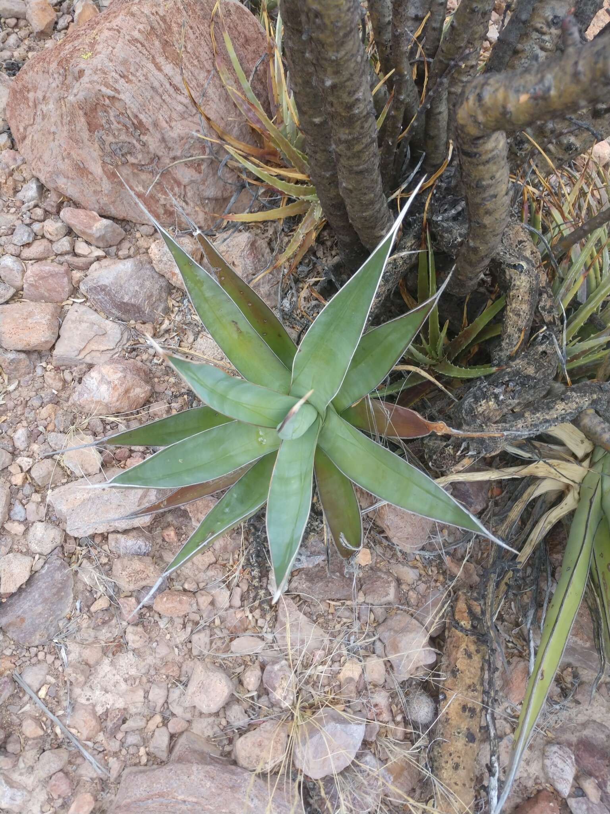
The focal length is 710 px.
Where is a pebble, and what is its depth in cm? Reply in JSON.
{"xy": [127, 289], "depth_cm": 82.5}
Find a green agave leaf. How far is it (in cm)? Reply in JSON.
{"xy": [340, 329], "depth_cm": 63.0}
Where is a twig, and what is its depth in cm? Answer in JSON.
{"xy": [61, 726], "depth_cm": 70.7}
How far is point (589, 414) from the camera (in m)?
0.692
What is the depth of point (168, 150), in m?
0.823
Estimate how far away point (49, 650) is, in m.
0.730
